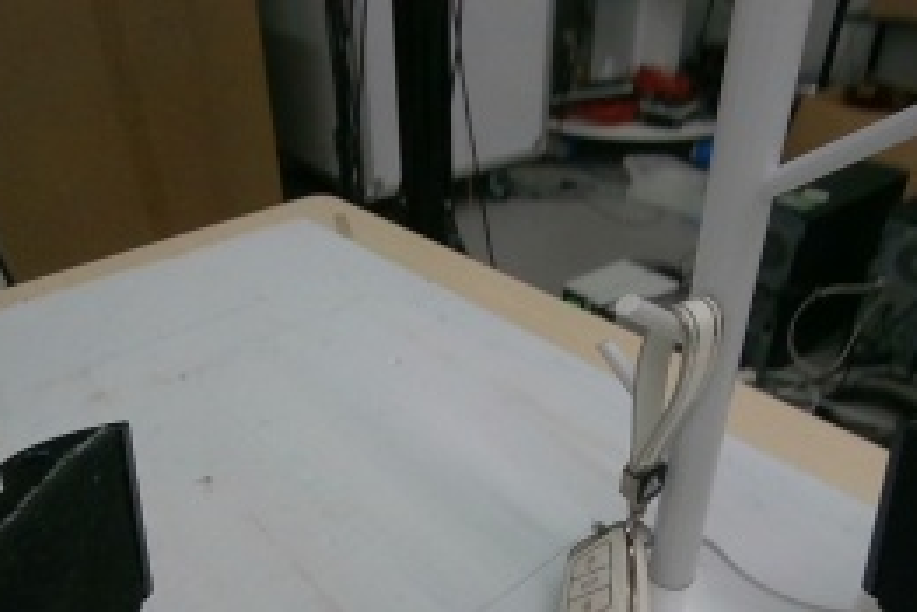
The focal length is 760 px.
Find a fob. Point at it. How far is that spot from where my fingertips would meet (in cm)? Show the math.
Where the fingertips would meet: at (482, 463), depth ~ 11.2 cm
Fob: at (607, 582), depth ~ 31.5 cm
Forward = object depth - fingertip depth = 31.5 - 11.2 = 20.3 cm
Right of the fingertips ~ 6.8 cm
Down from the fingertips ~ 6.1 cm
Straight-line distance = sqrt(forward**2 + right**2 + down**2) = sqrt(20.3**2 + 6.8**2 + 6.1**2) = 22.3 cm
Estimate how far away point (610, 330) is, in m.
0.570
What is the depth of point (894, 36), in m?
2.541
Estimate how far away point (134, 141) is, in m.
1.890
